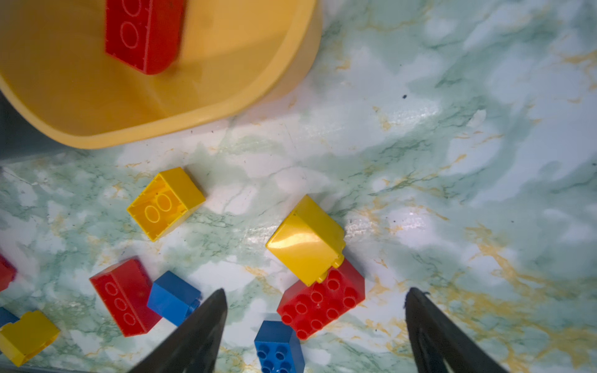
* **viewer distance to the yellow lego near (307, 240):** 126 mm
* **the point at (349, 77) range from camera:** 128 mm
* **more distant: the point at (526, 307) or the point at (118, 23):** The point at (526, 307)
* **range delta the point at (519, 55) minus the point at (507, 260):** -27 mm
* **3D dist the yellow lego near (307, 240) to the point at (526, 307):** 156 mm
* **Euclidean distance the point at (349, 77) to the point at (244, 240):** 140 mm
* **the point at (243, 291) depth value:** 189 mm
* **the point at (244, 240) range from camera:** 174 mm
